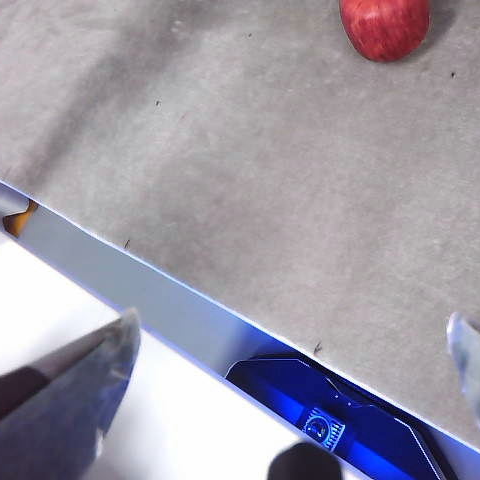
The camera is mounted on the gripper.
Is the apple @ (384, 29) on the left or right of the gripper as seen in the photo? Right.
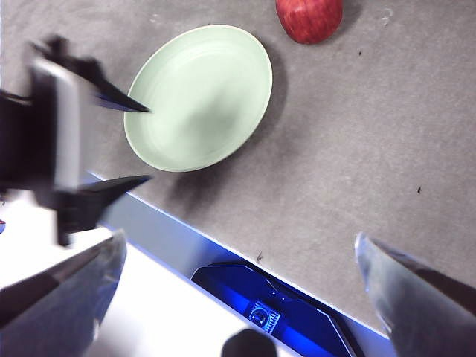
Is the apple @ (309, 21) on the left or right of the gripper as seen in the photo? Right.
